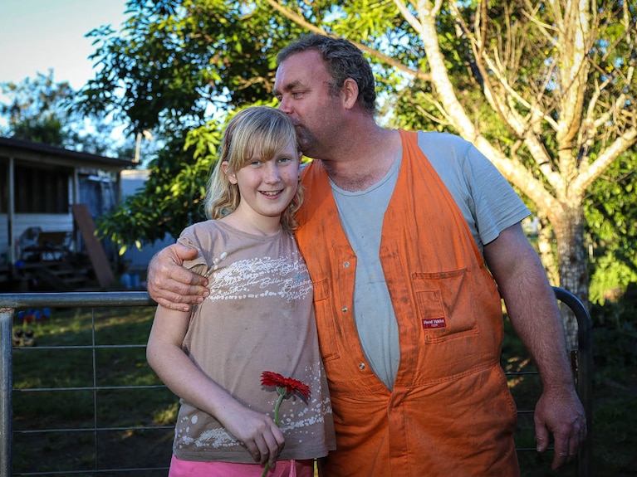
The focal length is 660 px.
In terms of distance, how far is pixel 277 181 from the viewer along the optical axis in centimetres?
202

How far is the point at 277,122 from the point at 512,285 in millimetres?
941

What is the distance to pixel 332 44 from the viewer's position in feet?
8.03

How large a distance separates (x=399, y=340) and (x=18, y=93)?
4761 centimetres

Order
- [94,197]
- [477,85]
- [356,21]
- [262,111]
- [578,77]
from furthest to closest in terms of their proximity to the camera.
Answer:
[94,197] > [477,85] > [356,21] > [578,77] > [262,111]

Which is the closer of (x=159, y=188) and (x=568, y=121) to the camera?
(x=568, y=121)

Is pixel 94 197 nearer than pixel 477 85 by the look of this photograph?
No

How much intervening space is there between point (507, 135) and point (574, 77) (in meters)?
3.40

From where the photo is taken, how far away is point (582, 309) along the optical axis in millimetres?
2570

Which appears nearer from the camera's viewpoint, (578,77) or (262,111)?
(262,111)

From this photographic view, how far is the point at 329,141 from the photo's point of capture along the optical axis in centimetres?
241

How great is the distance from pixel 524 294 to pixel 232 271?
0.96 m

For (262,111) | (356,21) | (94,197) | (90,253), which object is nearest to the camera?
(262,111)

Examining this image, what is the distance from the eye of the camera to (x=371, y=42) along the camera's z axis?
7672 millimetres

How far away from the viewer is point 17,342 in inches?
333

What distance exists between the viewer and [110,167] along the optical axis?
18.3 m

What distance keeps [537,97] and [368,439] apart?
15.8ft

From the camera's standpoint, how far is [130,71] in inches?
299

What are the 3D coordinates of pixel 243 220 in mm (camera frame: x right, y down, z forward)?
(-236, -58, 2075)

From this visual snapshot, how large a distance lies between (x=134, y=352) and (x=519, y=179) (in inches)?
212

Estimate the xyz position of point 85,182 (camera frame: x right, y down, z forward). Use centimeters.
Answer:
(-785, -188, 2211)

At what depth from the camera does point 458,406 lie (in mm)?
2065

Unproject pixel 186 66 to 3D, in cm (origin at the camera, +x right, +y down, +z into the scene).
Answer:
(-147, -191, 731)
